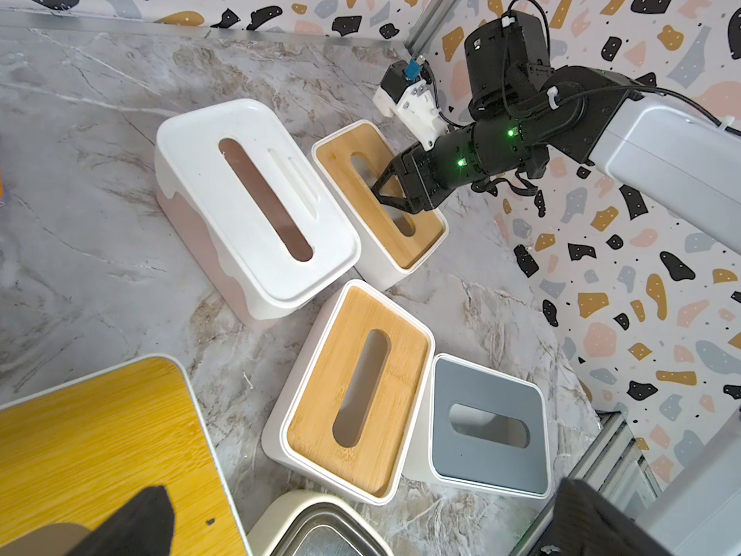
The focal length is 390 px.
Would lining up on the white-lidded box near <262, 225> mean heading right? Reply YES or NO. NO.
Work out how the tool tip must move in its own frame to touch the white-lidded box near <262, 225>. 94 mm left, 29 mm down, 274 mm forward.
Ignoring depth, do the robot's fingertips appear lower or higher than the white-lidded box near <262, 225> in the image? Lower.
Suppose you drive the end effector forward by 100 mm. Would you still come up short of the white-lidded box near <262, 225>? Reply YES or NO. YES.
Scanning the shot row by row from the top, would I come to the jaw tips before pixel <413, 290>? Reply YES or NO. NO.
